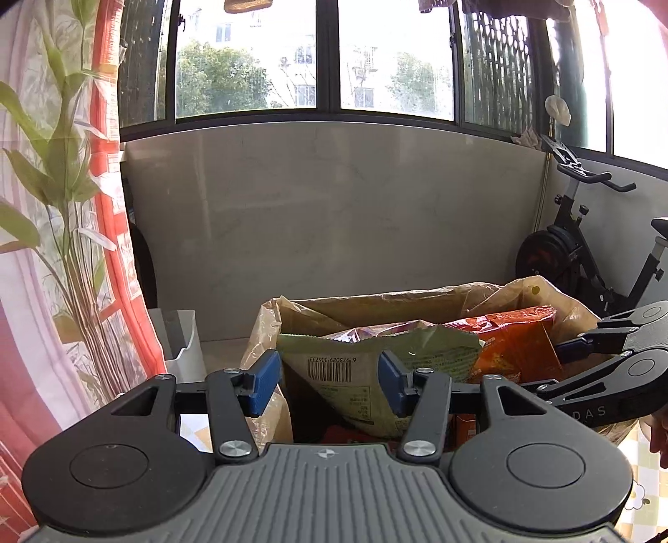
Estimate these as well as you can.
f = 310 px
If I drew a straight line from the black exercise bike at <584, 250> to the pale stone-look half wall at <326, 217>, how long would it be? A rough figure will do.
1.3 m
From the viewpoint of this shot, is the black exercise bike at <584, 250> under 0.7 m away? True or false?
false
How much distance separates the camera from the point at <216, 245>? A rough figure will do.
1.3 m
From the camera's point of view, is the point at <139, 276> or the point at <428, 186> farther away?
the point at <428, 186>
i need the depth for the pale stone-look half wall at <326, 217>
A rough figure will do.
1.4 m
